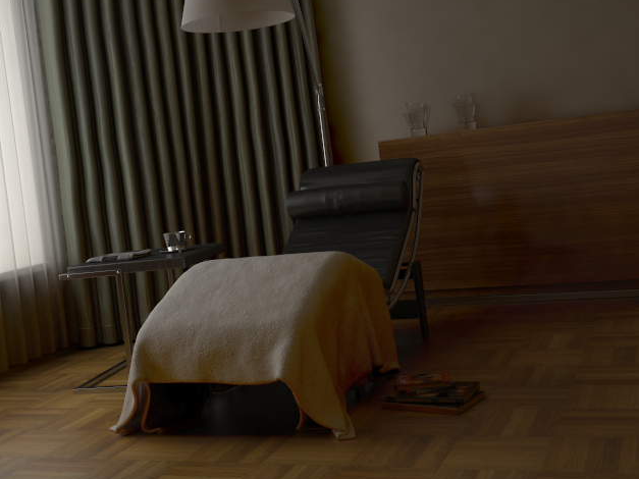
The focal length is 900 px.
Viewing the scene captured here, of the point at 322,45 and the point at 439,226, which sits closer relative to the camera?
the point at 439,226

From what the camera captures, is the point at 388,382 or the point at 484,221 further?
the point at 484,221

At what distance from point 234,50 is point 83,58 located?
836 millimetres

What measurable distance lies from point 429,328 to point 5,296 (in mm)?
1997

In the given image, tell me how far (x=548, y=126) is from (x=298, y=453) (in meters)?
2.44

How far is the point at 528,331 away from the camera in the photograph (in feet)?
12.9

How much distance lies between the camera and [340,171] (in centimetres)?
429

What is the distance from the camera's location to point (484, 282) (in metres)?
4.67

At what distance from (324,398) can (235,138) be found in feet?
8.08

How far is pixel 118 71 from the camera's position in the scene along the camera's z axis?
4.60 metres

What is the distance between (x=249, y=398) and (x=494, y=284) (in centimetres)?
178

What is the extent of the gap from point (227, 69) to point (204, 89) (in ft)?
0.62

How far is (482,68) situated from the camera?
16.3ft

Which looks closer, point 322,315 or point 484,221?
point 322,315

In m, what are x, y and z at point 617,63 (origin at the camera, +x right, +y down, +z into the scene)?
(1.56, -0.92, 4.71)

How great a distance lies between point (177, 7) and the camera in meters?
4.74

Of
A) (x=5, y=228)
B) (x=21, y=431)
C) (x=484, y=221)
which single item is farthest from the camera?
(x=484, y=221)

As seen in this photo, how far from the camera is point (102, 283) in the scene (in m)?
4.66

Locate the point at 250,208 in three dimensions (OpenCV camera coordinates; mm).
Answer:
(-386, -174, 5002)

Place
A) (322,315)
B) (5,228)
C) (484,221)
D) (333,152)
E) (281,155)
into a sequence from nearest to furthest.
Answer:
(322,315)
(5,228)
(484,221)
(281,155)
(333,152)

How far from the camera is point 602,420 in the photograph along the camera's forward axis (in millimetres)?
2670

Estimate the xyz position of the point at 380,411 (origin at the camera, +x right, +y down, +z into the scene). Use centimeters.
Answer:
(20, 56, 300)

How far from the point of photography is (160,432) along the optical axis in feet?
9.89
